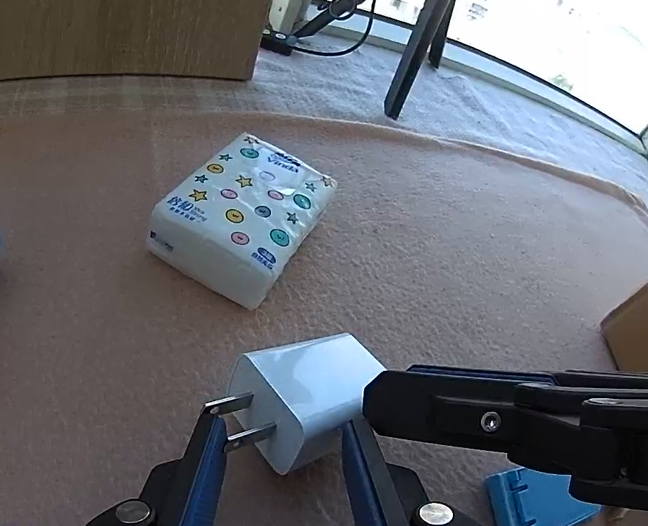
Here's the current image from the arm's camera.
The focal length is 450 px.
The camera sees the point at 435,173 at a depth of 30.0 cm.
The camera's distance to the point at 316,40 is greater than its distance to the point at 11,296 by 26.3 cm.
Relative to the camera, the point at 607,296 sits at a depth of 30.0 cm.
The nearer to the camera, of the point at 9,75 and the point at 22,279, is the point at 22,279.
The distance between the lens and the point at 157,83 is 26.3 cm.
